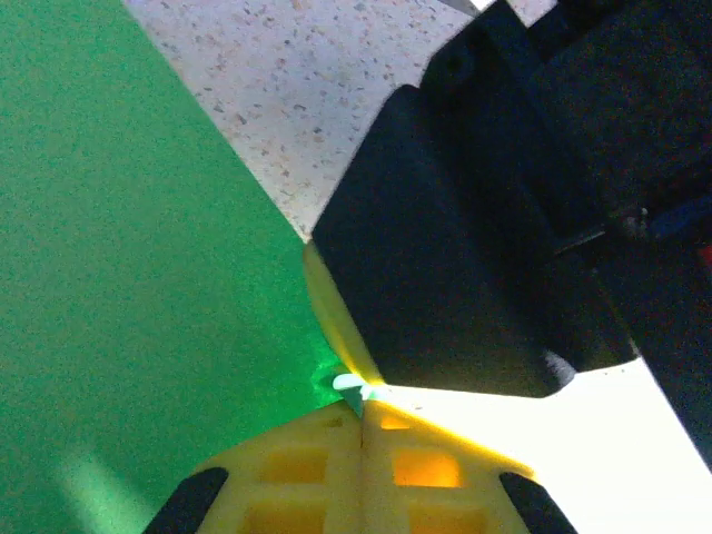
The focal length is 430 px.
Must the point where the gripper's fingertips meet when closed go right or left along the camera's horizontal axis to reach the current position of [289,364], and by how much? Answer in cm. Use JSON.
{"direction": "left", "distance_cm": 2.2}

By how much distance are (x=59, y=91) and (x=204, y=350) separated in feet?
0.318

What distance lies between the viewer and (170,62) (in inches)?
5.98

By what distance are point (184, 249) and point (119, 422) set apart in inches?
2.12

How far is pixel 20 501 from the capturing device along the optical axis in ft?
0.372

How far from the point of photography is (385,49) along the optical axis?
0.571 feet

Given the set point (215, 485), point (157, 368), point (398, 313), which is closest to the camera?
point (215, 485)

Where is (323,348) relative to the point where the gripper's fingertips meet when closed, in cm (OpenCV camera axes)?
(-1.2, -0.7, 4.9)

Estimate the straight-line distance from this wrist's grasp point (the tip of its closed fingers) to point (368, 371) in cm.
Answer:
1.2

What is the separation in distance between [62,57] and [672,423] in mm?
268

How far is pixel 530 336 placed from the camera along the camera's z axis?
72 millimetres

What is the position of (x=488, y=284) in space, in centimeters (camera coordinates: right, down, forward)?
(2.2, 0.3, 7.3)

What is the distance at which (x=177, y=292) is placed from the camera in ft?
0.441

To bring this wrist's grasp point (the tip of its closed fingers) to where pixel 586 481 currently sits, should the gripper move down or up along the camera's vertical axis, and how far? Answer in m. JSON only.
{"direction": "down", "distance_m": 0.048}

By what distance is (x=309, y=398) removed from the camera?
13.6cm

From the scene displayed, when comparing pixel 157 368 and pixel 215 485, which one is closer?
pixel 215 485

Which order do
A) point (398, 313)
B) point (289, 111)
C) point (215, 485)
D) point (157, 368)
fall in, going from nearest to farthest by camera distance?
1. point (215, 485)
2. point (398, 313)
3. point (157, 368)
4. point (289, 111)

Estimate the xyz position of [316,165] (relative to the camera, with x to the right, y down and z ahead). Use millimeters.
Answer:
(-14, -37, 159)

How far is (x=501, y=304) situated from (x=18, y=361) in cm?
12.9

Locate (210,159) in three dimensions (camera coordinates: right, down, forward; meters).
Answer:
(-0.050, -0.037, 0.148)

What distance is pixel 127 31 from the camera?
149mm

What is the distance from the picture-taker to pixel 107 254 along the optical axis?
13.2cm

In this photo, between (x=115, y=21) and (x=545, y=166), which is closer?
(x=545, y=166)

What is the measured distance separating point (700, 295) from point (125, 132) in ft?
0.511

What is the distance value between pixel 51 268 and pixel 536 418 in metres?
0.173

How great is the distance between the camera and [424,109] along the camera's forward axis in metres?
0.077

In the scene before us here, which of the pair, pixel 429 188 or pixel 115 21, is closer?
pixel 429 188
